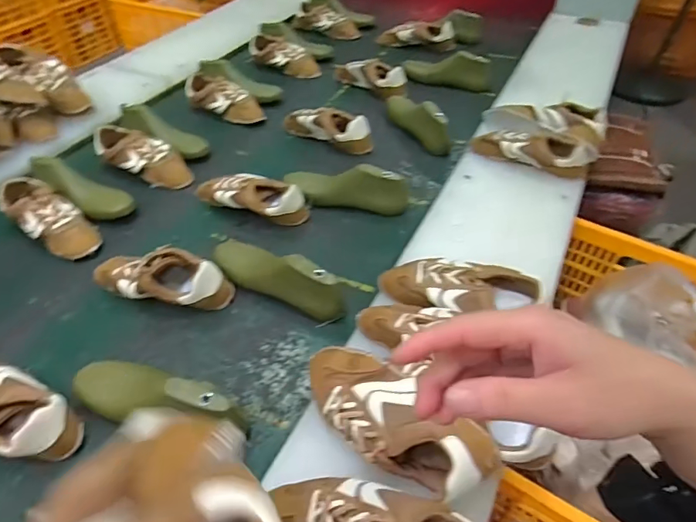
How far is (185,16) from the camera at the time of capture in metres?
2.113

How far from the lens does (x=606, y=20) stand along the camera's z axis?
4.998ft

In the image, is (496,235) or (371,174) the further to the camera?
(371,174)

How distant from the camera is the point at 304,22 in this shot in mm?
1677

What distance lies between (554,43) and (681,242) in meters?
0.700

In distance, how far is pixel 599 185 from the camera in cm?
134.9

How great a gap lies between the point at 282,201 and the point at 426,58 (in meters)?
0.954

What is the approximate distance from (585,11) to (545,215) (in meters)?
1.125

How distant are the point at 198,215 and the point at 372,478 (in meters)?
0.663

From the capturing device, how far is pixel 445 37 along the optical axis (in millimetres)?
1494

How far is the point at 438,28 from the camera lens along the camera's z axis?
149.2cm

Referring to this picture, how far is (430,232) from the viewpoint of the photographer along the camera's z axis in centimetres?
84.5

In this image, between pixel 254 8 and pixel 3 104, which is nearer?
pixel 3 104

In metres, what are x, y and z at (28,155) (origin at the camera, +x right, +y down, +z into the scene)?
(-0.715, -0.236, 1.059)

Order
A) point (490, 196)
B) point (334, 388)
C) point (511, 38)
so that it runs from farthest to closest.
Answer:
1. point (511, 38)
2. point (490, 196)
3. point (334, 388)

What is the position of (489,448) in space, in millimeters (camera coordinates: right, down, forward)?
(148, 196, 496)

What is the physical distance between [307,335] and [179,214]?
43.7 cm

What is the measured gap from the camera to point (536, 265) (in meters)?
0.757

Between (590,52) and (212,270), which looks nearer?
(212,270)

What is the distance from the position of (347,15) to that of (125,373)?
4.605 ft

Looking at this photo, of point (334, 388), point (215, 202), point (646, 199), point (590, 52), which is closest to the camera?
point (334, 388)

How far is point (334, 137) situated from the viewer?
109.5 cm

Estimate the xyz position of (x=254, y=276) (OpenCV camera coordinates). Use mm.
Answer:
(-153, 26, 773)
